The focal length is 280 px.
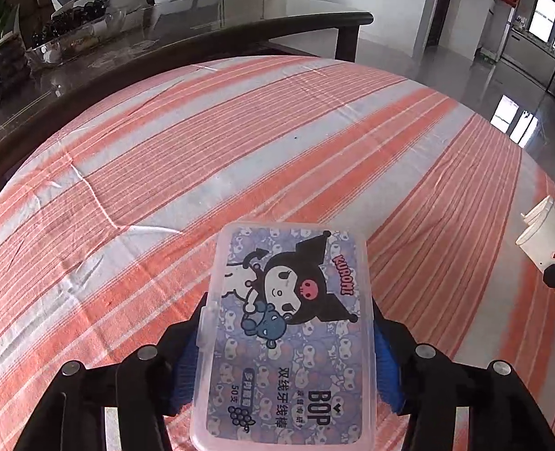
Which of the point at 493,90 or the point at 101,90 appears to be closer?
the point at 101,90

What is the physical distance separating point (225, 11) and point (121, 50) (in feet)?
0.94

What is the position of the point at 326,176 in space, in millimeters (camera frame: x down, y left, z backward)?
(-35, -35, -194)

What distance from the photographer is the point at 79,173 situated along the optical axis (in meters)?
0.20

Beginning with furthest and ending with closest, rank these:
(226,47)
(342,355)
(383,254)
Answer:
(226,47)
(383,254)
(342,355)

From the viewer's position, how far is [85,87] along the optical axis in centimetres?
25.7

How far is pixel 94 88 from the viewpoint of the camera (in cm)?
26.6

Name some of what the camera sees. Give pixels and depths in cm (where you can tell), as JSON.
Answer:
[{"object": "cup", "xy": [546, 236]}, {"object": "purple cartoon label", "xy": [288, 336], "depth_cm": 8.7}, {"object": "striped tablecloth", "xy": [242, 146], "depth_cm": 21.3}]

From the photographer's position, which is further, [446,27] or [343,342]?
[446,27]

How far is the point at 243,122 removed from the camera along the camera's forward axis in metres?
0.23

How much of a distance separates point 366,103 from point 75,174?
297mm

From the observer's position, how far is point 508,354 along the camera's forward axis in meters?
0.11

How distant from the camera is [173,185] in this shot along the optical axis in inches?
7.30

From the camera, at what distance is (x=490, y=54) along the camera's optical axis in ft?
8.14

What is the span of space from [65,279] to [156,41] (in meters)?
0.39

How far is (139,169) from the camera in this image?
196 mm

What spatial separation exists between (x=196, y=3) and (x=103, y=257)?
6.680 feet

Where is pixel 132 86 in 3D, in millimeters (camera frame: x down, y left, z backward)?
(-183, 191, -298)
